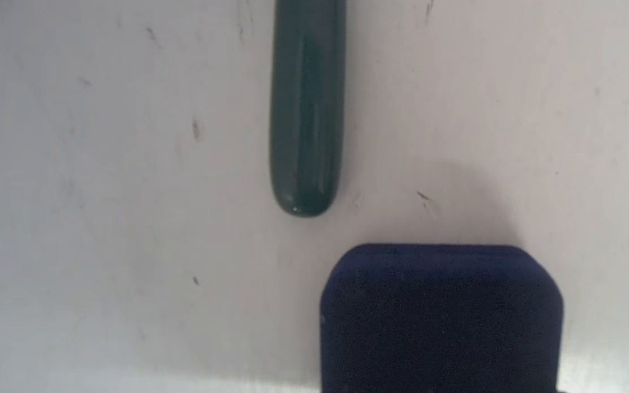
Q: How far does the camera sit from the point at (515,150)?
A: I'd say 0.087 meters.
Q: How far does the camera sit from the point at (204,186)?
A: I'd say 0.109 meters.
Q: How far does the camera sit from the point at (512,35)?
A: I'd say 0.083 meters.
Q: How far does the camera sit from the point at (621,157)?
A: I'd say 0.080 meters.
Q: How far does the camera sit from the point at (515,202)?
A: I'd say 0.089 meters.
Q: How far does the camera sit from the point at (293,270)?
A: I'd say 0.107 meters.
